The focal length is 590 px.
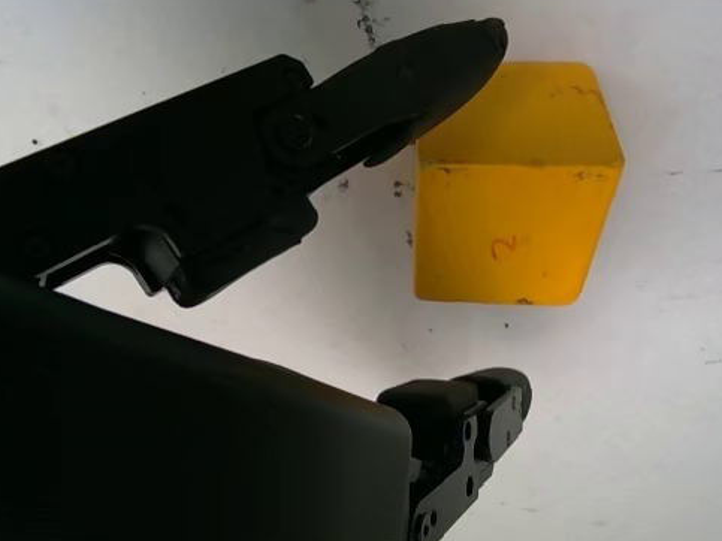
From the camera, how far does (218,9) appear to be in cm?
16.0

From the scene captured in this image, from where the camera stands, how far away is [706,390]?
11.00 inches

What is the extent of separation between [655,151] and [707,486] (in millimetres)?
270

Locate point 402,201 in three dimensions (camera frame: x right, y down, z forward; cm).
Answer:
(1.5, -2.4, 20.6)

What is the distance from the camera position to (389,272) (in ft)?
0.77

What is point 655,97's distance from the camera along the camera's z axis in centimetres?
16.9

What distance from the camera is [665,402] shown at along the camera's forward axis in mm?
290

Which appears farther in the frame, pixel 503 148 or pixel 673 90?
pixel 673 90

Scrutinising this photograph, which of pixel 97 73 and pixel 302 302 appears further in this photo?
pixel 302 302

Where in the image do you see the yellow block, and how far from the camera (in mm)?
[516,183], 136 mm

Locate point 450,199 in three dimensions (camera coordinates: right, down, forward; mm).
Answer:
(21, -17, 140)

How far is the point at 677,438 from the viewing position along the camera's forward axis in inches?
12.40

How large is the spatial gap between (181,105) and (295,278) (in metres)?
0.16

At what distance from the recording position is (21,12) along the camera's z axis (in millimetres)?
166

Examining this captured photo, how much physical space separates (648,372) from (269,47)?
0.22 meters

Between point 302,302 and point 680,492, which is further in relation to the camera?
point 680,492

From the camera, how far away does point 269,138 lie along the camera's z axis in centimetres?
8.9

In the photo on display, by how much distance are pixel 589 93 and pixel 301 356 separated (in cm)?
18.2
